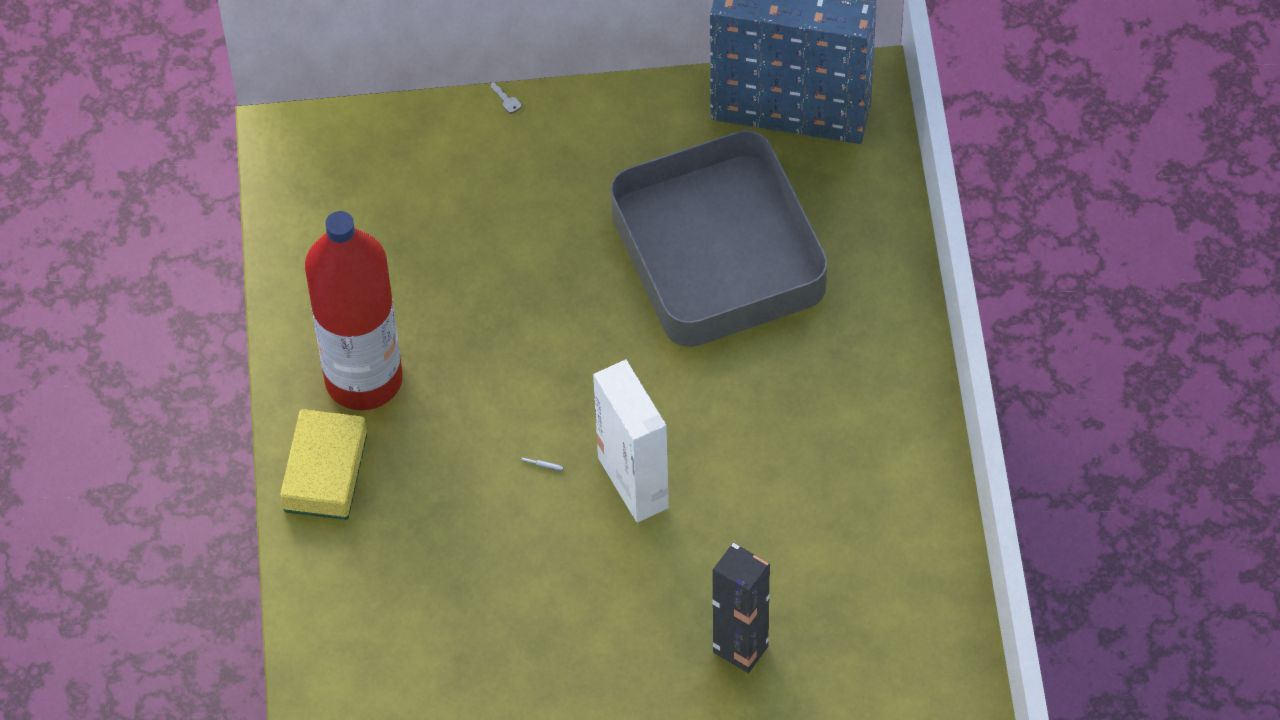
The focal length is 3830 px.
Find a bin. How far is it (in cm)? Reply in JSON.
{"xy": [718, 238], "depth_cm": 438.1}
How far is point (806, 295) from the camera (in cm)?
430.8
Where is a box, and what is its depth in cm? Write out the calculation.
Position in the image: (741, 607)
Edge pixels: (713, 607), (768, 607)
Size in the image = 768 - 713 = 55 px
Physical size ≈ 5.7 cm
Depth = focal length * physical size / size in the image = 3830 * 5.7 / 55 = 396.9 cm
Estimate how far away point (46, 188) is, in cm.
538.3
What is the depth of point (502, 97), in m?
4.49
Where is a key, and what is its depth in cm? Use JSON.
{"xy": [507, 101], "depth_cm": 448.7}
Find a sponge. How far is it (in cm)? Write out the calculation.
Position in the image: (324, 464)
Edge pixels: (312, 515), (335, 413)
Size in the image = sqrt((335 - 312)^2 + (515 - 413)^2) = 105 px
Physical size ≈ 11.9 cm
Depth = focal length * physical size / size in the image = 3830 * 11.9 / 105 = 434.1 cm
